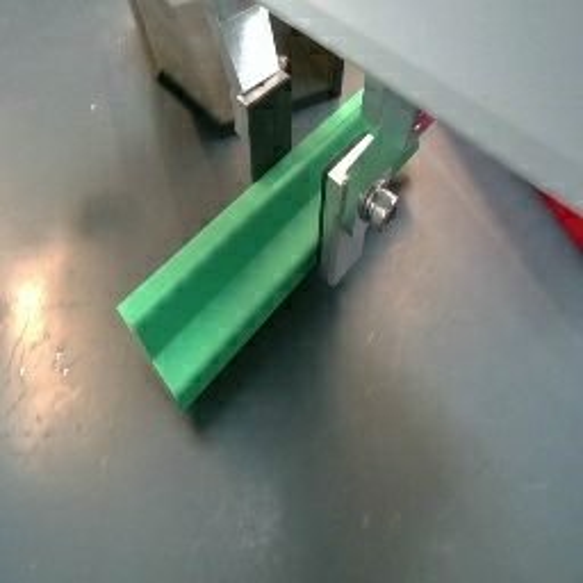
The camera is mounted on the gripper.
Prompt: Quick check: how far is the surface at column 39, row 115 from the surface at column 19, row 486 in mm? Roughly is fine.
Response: 171 millimetres

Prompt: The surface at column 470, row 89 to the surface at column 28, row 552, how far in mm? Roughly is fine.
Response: 152 millimetres

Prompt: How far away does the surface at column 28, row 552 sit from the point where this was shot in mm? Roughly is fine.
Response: 111 millimetres

